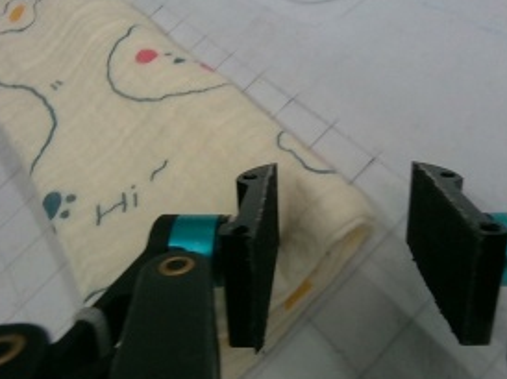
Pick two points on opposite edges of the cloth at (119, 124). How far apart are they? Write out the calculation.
Actual size ≈ 7.2 cm
Endpoints: (46, 211), (182, 50)
Size in pixels = √((182 - 46)² + (211 - 50)²) = 211 px
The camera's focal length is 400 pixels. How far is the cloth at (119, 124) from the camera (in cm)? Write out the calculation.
Depth = focal length · actual size / size in pixels = 400 · 7.2 / 211 = 13.6 cm
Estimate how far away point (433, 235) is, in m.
0.08
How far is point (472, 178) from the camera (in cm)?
11.3
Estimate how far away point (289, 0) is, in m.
0.17
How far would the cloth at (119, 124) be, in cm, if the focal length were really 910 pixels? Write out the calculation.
Depth = focal length · actual size / size in pixels = 910 · 7.2 / 211 = 31.1 cm
